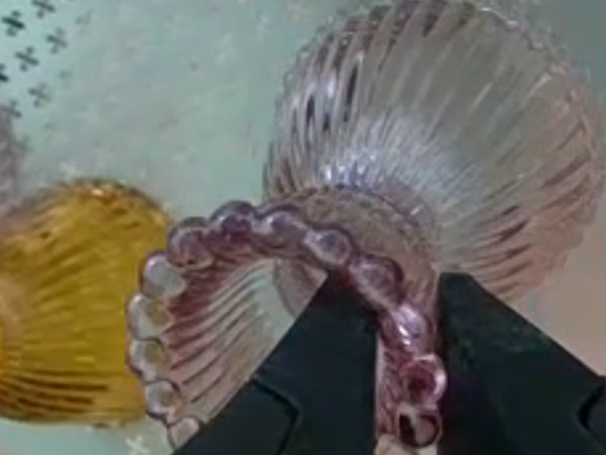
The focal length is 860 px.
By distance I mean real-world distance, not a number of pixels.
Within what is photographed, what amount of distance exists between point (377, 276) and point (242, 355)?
0.033m

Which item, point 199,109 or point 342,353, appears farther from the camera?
point 199,109

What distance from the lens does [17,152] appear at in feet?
0.805

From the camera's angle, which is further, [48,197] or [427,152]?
[48,197]

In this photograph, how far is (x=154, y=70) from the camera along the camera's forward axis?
22.9 cm

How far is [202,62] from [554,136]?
11.0 cm

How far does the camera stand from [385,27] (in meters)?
0.141

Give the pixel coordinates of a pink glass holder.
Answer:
(435, 160)

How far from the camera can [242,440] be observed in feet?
0.218

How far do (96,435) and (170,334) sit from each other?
13.5 centimetres

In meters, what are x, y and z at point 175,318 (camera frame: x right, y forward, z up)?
(-0.017, 0.119, -0.012)

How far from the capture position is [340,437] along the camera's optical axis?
6.7 cm

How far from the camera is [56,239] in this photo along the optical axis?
21.7cm

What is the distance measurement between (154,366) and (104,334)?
0.321ft

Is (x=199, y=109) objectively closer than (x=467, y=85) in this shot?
No

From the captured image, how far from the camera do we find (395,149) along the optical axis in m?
0.130

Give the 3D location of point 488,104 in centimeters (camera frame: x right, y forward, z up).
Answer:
(3.0, 13.7, 2.0)

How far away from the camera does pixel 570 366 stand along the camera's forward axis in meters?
0.079
